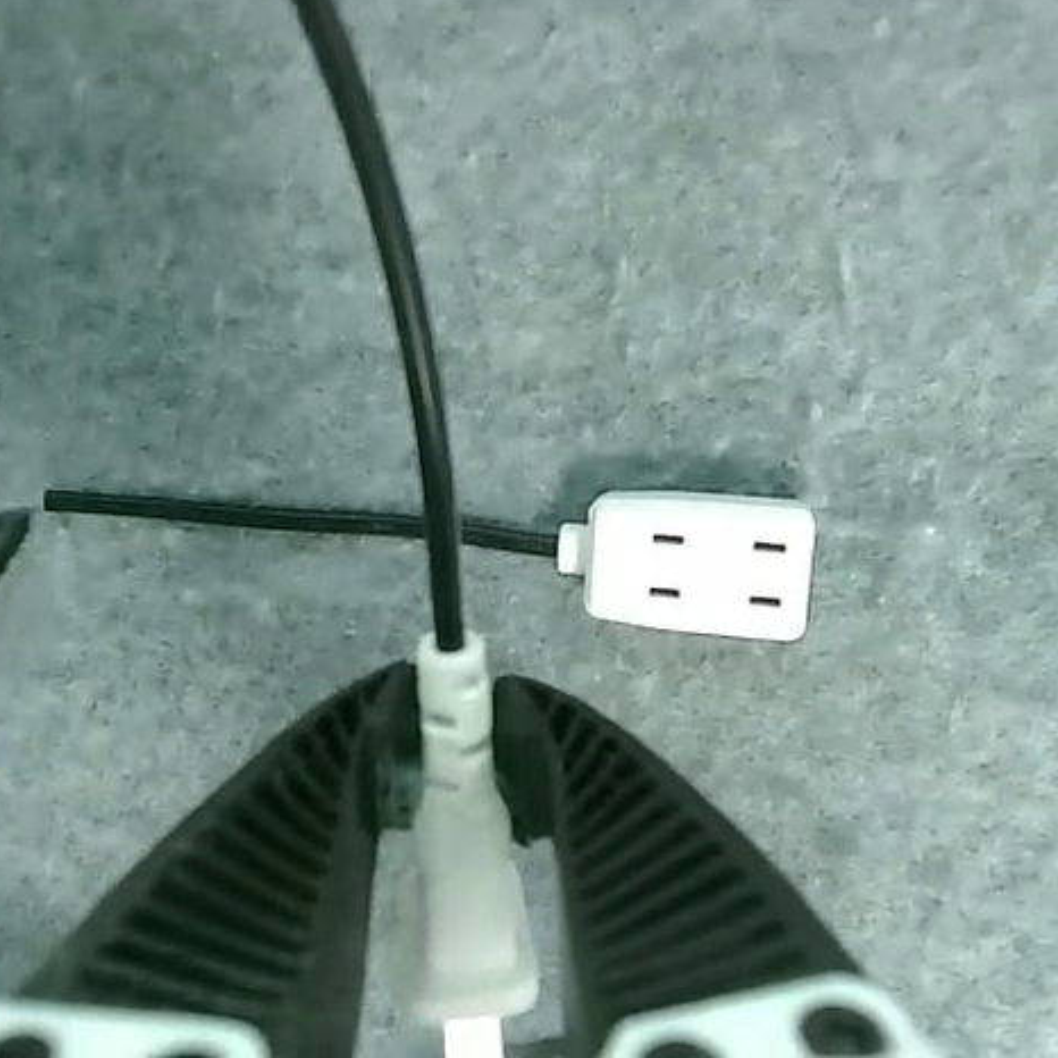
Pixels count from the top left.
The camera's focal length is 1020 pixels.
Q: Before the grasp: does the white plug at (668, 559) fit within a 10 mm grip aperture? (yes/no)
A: no
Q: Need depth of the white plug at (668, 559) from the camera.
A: 226 mm
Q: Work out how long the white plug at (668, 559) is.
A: 57 mm
